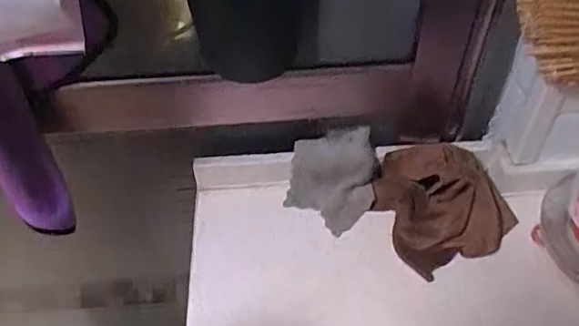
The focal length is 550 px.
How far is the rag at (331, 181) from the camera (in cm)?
67.3
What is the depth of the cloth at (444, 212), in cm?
65.5
